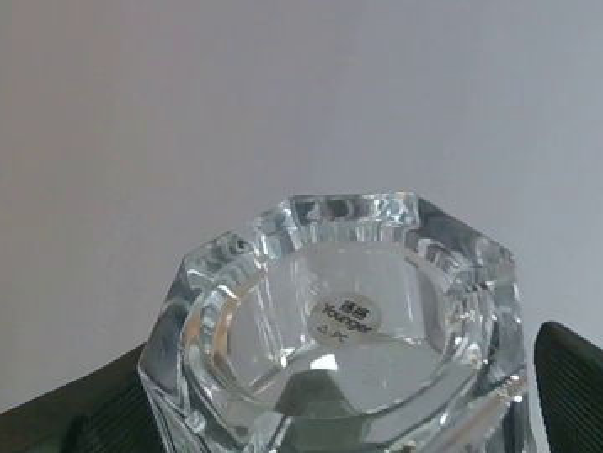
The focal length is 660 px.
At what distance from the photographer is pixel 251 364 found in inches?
4.55

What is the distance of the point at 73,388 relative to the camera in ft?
0.346

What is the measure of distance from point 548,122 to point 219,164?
33.6 centimetres

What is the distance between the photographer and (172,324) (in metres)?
0.122

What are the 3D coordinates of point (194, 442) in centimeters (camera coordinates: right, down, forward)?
(-1.7, 3.5, 10.7)

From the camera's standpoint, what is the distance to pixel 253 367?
11.5 centimetres

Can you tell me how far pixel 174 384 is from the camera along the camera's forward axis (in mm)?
111

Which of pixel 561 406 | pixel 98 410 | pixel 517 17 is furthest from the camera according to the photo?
pixel 517 17

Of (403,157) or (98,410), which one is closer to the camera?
(98,410)

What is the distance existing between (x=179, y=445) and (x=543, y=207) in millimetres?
612

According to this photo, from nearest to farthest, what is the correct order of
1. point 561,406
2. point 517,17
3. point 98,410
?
point 98,410
point 561,406
point 517,17

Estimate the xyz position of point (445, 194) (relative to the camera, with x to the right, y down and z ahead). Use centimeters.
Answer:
(14.7, -3.3, 66.1)

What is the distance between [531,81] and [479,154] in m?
0.091

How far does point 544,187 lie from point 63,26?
50.5 cm

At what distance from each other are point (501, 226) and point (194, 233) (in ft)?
1.023

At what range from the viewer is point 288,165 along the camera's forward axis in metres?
0.668

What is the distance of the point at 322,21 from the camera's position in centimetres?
65.9

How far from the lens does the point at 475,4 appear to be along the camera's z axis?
649mm

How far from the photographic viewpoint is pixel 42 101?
2.216 feet

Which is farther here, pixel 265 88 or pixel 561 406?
pixel 265 88

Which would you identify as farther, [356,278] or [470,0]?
[470,0]

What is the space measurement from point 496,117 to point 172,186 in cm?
33.3

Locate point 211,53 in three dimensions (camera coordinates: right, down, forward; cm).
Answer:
(-8.7, -17.1, 66.6)
